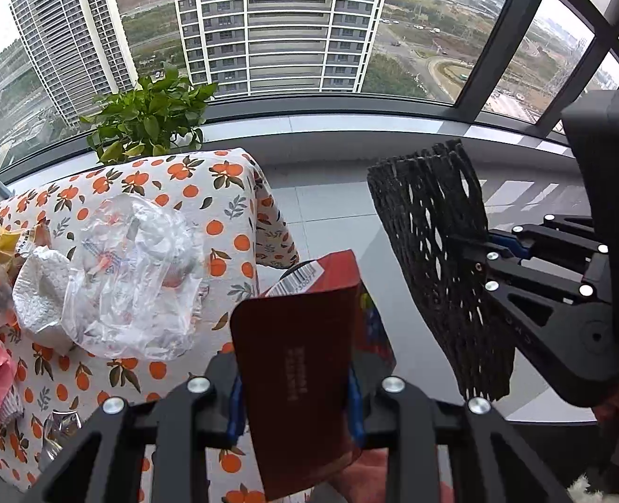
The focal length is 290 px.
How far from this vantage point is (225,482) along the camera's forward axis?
0.214m

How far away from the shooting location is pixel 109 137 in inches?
28.91

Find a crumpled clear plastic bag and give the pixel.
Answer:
(130, 275)

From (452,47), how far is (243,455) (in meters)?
1.563

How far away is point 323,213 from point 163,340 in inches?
37.12

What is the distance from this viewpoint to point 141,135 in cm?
72.8

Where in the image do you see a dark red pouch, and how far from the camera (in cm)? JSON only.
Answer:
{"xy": [299, 378], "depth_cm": 9.0}

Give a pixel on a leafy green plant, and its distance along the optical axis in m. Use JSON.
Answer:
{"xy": [149, 114], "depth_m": 0.716}

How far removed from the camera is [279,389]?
0.090 meters

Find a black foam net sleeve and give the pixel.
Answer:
(436,264)

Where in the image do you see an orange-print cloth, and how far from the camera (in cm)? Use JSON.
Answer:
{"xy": [182, 180], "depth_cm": 35.7}

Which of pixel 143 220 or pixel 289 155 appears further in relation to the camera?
pixel 289 155

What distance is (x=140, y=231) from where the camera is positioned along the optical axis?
0.819 feet

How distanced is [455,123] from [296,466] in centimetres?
152.9

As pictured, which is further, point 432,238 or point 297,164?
point 297,164

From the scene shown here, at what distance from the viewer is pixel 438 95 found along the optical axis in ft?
4.066

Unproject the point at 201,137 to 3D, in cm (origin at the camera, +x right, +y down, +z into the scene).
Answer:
(-38.1, -41.1, 92.2)

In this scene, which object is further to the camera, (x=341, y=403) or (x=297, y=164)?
(x=297, y=164)

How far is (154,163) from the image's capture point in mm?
380

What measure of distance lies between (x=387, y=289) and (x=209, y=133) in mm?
883

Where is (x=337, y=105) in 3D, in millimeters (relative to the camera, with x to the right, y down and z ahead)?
(120, -614, 1102)

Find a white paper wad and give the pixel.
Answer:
[38,293]

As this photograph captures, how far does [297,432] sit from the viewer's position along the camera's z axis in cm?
9.6
